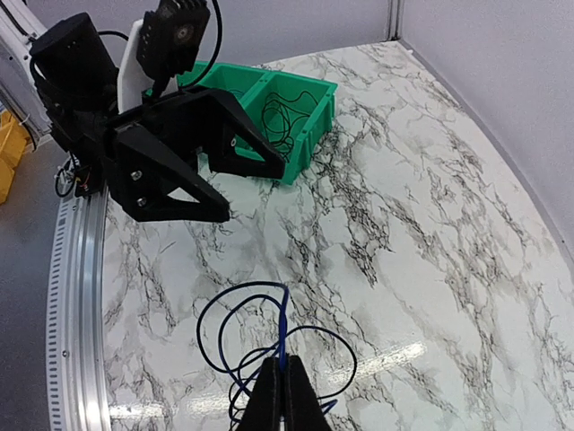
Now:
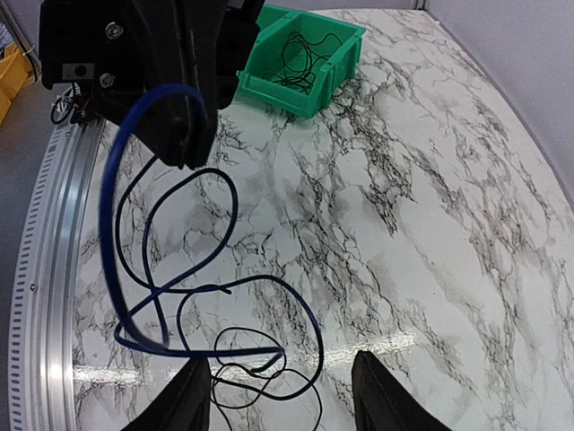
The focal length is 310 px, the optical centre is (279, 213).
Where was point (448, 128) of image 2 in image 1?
[423, 171]
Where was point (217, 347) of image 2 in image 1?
[231, 396]
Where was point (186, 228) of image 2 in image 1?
[194, 296]
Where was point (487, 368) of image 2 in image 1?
[466, 393]
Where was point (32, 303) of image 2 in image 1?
[66, 367]
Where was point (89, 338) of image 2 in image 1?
[122, 396]
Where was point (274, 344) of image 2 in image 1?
hidden
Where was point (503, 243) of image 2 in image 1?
[478, 278]
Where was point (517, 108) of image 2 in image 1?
[492, 134]
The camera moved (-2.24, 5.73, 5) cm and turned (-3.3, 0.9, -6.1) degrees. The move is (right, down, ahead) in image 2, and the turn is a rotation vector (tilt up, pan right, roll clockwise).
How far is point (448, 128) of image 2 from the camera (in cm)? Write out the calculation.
Match in image 1: (423, 171)
Lens distortion: too large to triangulate
Estimated depth ~ 40.0 cm
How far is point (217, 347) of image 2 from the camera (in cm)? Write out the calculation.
Match in image 1: (231, 396)
Lens distortion: too large to triangulate
Estimated depth ~ 28.1 cm
